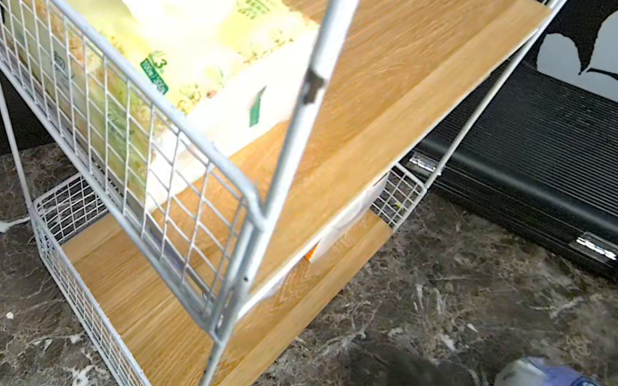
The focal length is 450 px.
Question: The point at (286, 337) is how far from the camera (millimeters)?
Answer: 415

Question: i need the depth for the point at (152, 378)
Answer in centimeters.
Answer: 35.6

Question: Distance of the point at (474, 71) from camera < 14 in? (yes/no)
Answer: Yes

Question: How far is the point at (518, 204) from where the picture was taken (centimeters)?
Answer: 54.2

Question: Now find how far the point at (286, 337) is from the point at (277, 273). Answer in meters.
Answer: 0.250

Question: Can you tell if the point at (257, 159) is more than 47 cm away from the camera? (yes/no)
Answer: No

